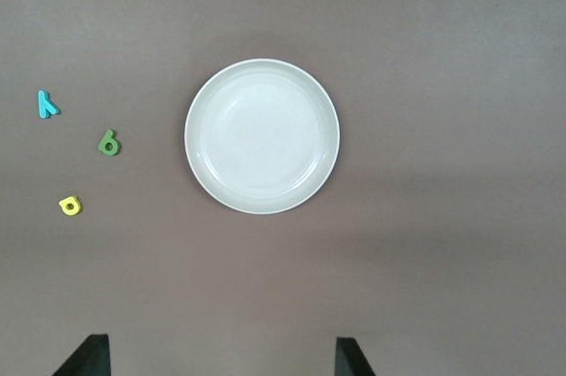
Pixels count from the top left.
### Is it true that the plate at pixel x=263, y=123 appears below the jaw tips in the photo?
No.

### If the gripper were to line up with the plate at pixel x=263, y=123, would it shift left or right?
Pretty sure it's right.

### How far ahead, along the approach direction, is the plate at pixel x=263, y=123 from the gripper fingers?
About 36 cm, forward only.

